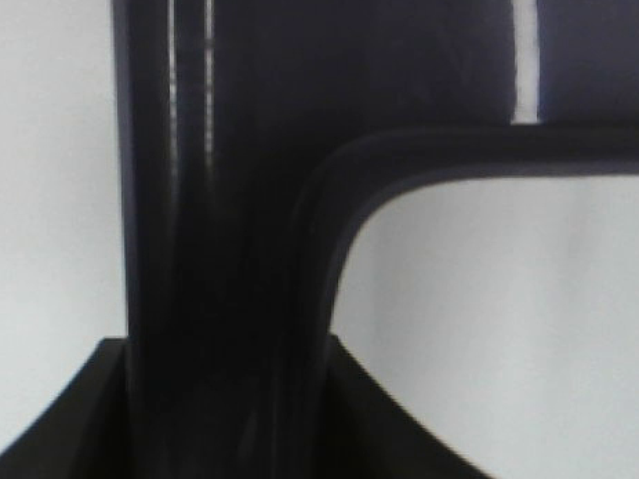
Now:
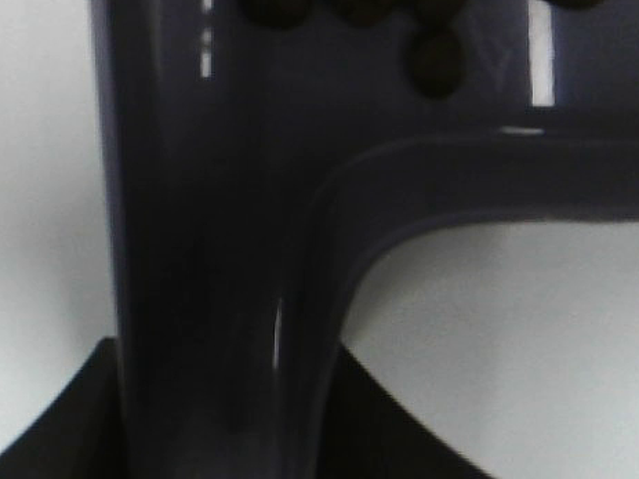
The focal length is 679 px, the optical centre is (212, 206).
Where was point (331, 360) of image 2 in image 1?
on the gripper
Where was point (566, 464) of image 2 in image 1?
[517, 297]
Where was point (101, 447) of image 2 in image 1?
on the gripper
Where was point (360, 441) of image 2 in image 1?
on the gripper
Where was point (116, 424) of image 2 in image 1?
on the gripper
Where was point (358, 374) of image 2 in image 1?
on the gripper
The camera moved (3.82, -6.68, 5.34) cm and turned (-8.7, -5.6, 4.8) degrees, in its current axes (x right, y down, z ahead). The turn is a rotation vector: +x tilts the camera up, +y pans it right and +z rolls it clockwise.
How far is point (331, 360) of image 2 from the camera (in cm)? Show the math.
In image 1: it moves with the camera, so can't triangulate
Depth by eye ≈ 10.9 cm
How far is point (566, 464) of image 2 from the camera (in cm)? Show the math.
In image 1: (517, 297)
Lens distortion: small
Corrected for the turn = (517, 297) rotated by (8.7, 5.6, -4.8) degrees = (601, 166)
Disparity in y = 166 − 464 = -298 px
Pixels from centre = 166 − 206 = -40 px
Depth = (focal length × move down − pixels from centre × move ahead) / disparity = (679 × (-6.68) − (-40) × 5.34) / (-298) = (-4535.72 − (-213.6)) / (-298) = -4322.12 / (-298) = 14.5 cm
